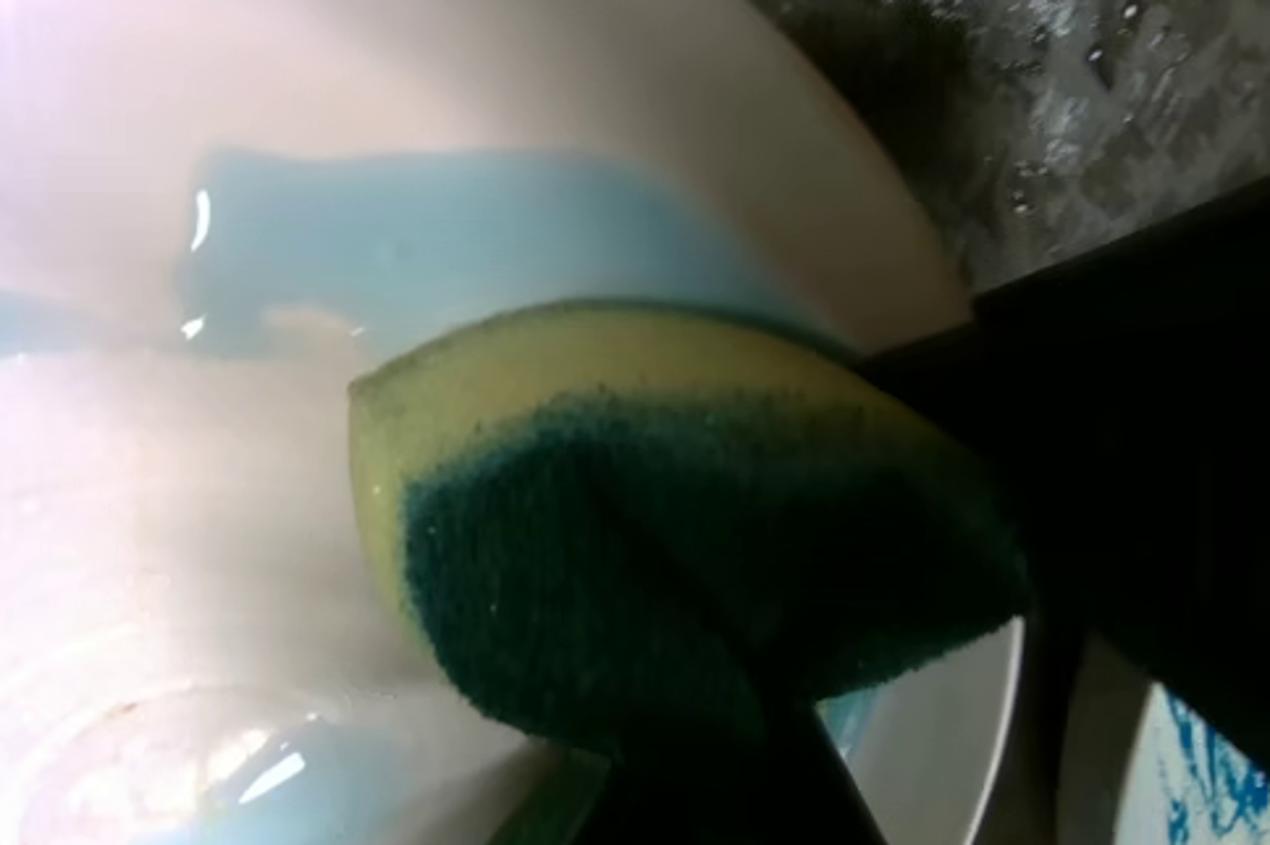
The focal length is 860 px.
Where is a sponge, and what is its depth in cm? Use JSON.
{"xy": [688, 539], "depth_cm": 7.6}
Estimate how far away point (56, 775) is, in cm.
8.3
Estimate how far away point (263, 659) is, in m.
0.086
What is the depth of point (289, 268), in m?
0.075
